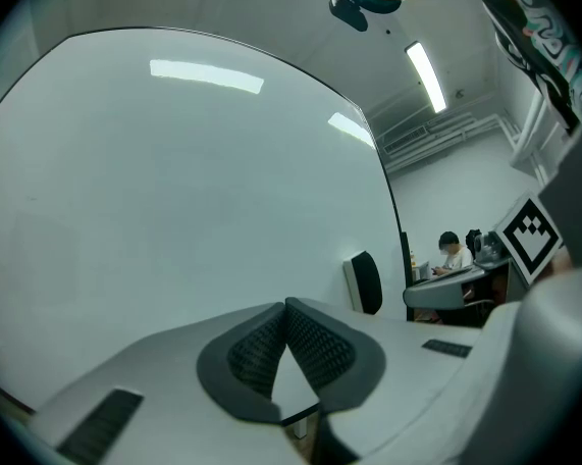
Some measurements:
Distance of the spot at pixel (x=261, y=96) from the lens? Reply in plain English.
Its depth is about 243 mm.

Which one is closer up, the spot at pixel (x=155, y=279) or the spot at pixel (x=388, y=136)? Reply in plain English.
The spot at pixel (x=155, y=279) is in front.

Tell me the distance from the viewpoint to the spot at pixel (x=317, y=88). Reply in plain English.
That's 387 mm.

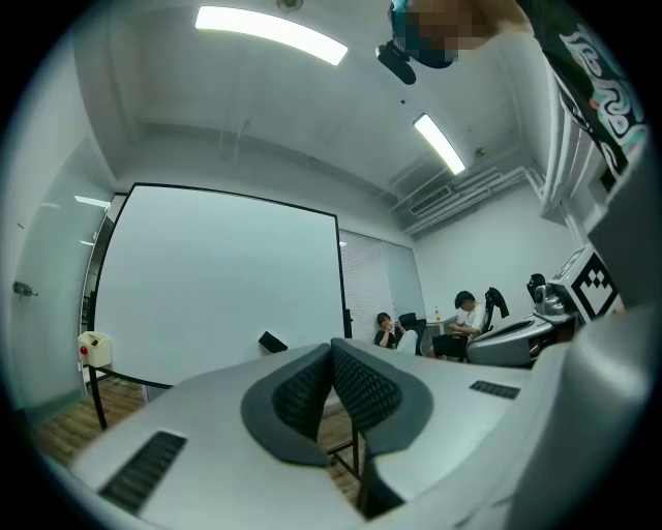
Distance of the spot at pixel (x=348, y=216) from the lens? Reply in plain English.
Its depth is about 2624 mm.

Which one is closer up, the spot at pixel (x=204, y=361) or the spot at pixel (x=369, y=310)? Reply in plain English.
The spot at pixel (x=204, y=361) is in front.

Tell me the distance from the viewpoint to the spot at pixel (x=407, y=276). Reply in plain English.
That's 3135 mm.

